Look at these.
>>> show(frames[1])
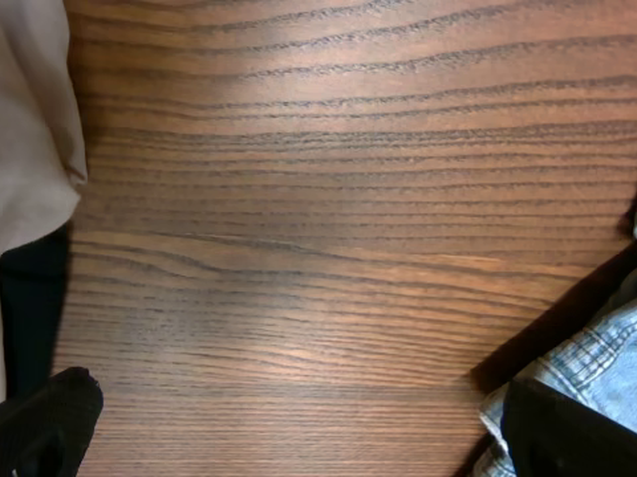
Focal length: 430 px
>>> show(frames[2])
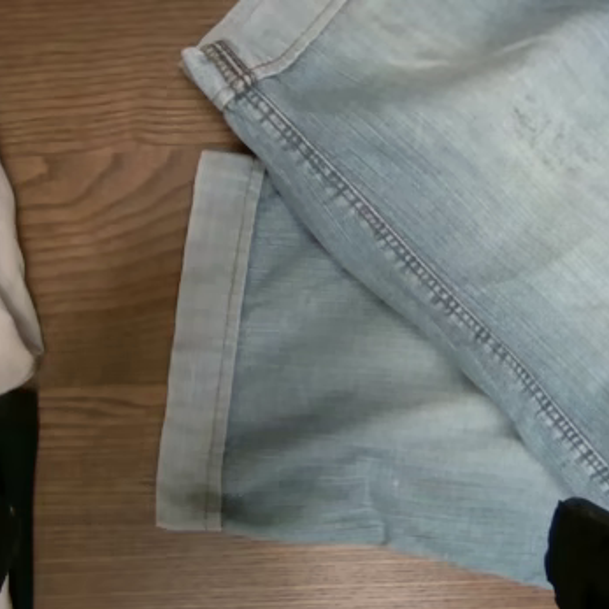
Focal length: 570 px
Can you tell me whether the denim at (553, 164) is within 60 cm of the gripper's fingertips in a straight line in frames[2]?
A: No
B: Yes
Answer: B: Yes
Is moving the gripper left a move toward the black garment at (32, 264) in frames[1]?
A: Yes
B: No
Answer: A: Yes
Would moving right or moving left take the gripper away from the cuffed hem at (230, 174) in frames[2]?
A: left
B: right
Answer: B: right
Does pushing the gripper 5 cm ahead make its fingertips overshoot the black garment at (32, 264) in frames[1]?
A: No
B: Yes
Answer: A: No
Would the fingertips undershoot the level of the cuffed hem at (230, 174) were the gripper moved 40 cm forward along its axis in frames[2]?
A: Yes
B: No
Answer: B: No
